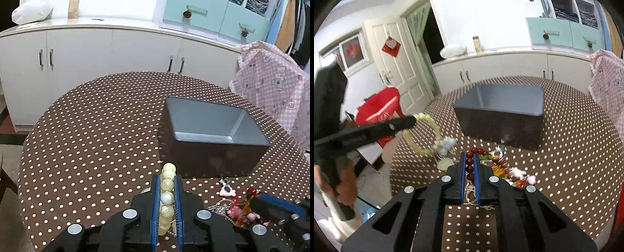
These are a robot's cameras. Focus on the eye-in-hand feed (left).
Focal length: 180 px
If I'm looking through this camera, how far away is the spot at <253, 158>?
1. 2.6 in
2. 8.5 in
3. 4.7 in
2
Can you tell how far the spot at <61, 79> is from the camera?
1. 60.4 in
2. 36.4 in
2
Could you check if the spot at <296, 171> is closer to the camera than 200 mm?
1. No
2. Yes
1
